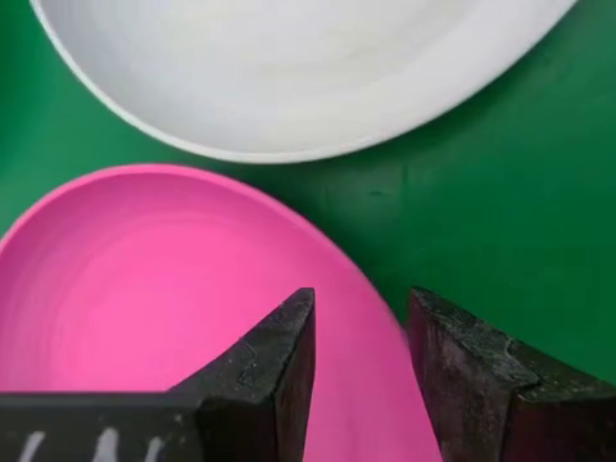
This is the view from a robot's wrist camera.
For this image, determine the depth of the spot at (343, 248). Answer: 13.8 cm
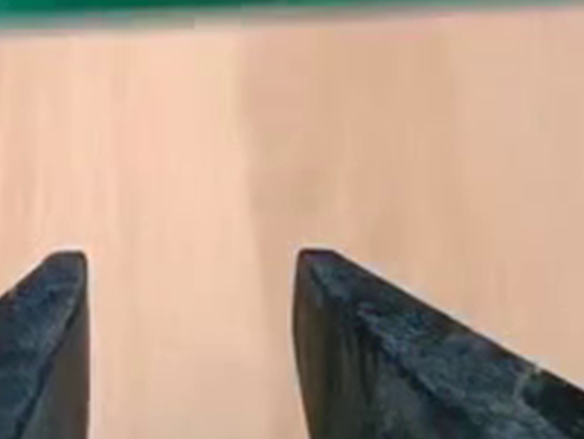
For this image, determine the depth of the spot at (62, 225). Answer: 19.5 cm
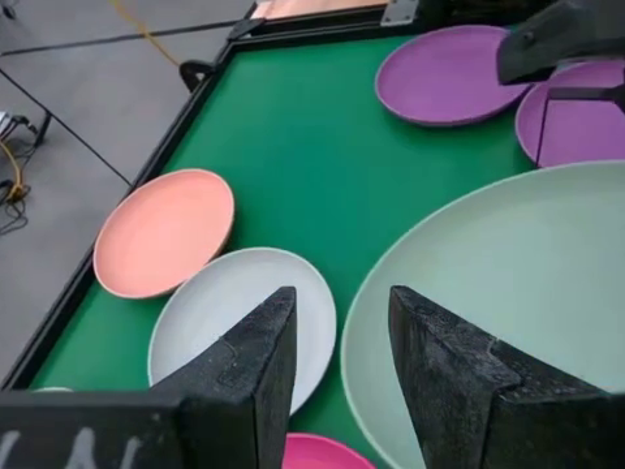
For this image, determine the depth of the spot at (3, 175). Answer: 253.0 cm
